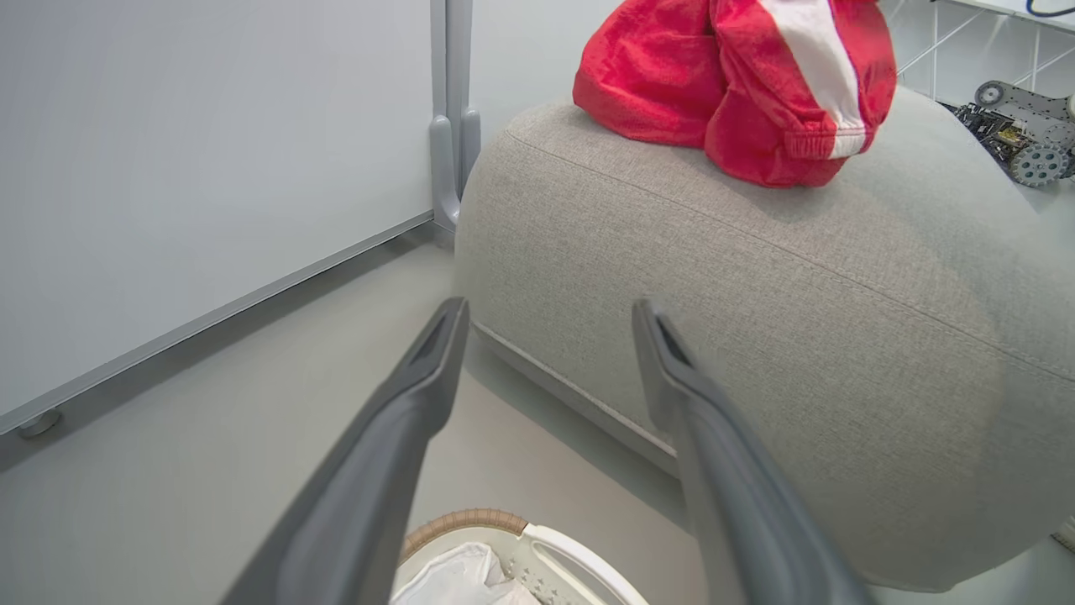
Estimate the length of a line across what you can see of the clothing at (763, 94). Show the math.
Actual span ~ 23.1 cm
Edges: (573, 94), (894, 94)
Span in pixels = 894 - 573 = 321 px
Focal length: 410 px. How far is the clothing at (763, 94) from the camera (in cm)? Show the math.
Depth = focal length * actual span / span in pixels = 410 * 23.1 / 321 = 29.5 cm
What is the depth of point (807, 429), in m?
0.290
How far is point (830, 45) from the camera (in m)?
0.235
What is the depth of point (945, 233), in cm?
28.3
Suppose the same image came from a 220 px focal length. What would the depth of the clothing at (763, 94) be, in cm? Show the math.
Depth = focal length * actual span / span in pixels = 220 * 23.1 / 321 = 15.8 cm
